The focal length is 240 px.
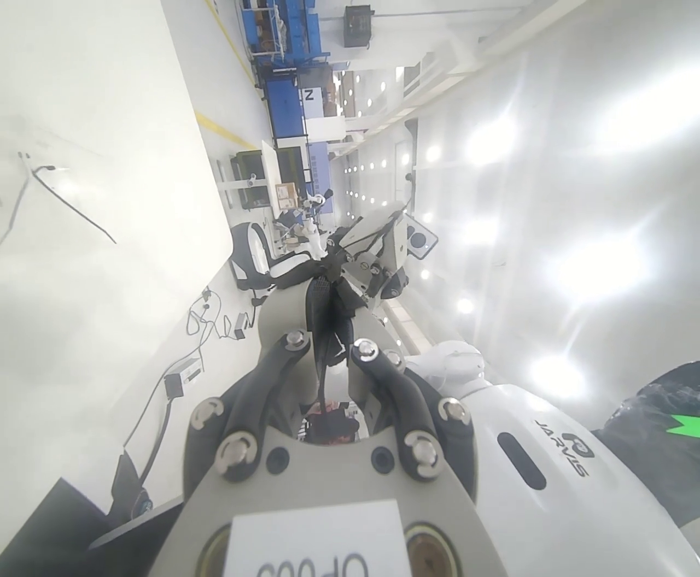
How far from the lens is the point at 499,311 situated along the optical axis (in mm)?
4198

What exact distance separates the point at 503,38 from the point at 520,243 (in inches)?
115.52

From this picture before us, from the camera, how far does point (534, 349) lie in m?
3.749

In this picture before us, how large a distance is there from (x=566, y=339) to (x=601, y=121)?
104.94 inches

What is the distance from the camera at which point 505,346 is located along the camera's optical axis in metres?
4.168

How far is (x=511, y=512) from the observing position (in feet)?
0.974

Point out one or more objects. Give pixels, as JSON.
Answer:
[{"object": "thin black strap", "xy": [323, 377]}]

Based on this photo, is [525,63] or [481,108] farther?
[481,108]

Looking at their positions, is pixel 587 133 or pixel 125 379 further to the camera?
pixel 587 133

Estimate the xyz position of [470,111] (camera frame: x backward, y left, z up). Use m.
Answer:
(-4.226, -2.310, 3.039)

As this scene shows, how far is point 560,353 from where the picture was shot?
3443 mm

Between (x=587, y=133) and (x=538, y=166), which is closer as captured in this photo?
(x=587, y=133)

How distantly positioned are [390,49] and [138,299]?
20.259ft

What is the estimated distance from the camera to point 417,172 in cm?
558.6

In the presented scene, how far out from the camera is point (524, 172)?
3.544 m

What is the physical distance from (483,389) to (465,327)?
503.7 centimetres

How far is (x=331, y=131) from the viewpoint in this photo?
5.823m

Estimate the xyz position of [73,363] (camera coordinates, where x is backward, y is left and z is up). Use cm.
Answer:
(-23.5, 25.4, -7.4)
